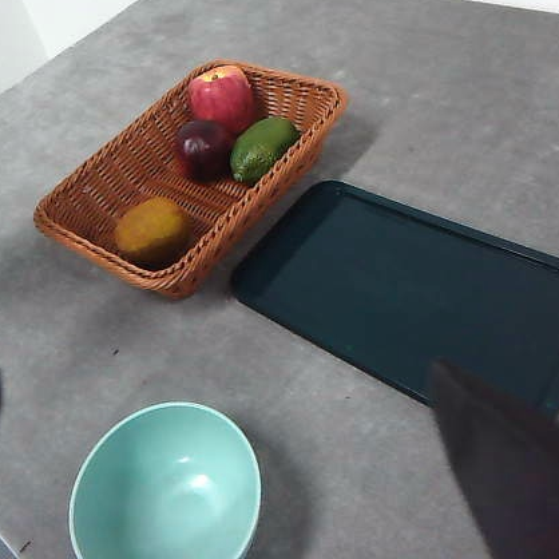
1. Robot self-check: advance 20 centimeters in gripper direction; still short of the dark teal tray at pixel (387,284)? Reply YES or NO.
YES.
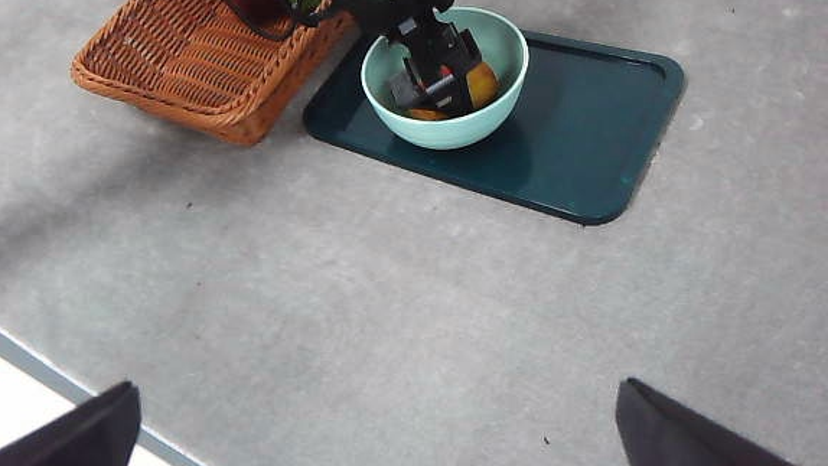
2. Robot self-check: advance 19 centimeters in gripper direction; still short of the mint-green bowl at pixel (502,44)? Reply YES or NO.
YES.
